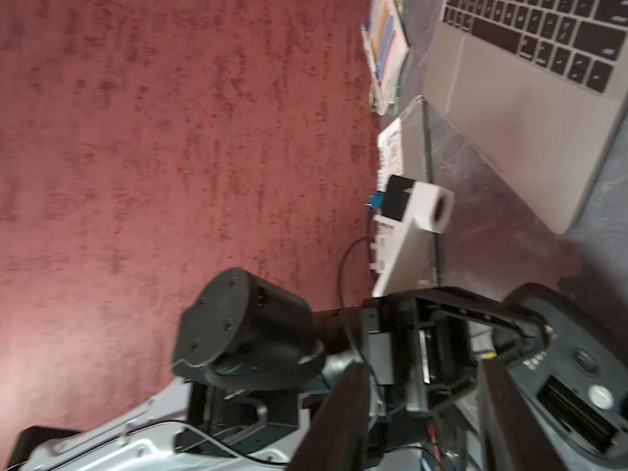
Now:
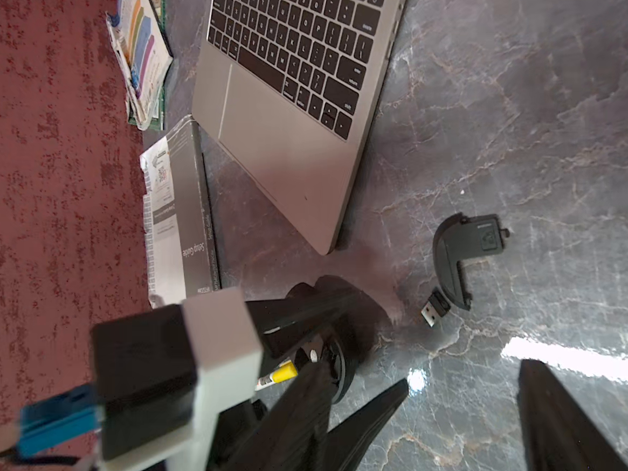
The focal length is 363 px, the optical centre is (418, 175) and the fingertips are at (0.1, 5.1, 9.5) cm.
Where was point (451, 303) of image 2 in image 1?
out of view
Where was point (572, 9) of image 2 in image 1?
out of view
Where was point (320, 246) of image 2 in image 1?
[555, 223]
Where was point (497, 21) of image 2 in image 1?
out of view
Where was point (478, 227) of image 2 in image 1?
out of view
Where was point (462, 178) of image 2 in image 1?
out of view
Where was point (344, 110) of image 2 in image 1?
[602, 56]
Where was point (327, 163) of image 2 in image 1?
[570, 125]
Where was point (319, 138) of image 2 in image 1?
[562, 97]
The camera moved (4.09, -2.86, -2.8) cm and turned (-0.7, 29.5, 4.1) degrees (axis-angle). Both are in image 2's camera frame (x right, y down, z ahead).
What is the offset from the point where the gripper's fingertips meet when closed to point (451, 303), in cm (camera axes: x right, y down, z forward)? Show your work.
Match in image 1: out of view, so can't triangulate
Estimated depth: about 23.6 cm
Right of the camera: about 2.1 cm
Down from the camera: about 7.8 cm
From the fingertips = (right, down, depth) - fingertips = (2.1, 7.8, 23.6) - (0.1, 5.1, 9.5) = (2.0, 2.7, 14.1) cm
Would closing now pinch that exact spot? no
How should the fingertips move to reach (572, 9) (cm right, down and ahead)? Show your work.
Match in image 1: out of view, so can't triangulate
Estimated depth: about 18.2 cm
Right of the camera: about 7.7 cm
Down from the camera: about -7.7 cm
From the fingertips = (right, down, depth) - fingertips = (7.7, -7.7, 18.2) - (0.1, 5.1, 9.5) = (7.6, -12.8, 8.7) cm
Would closing now pinch that exact spot? no
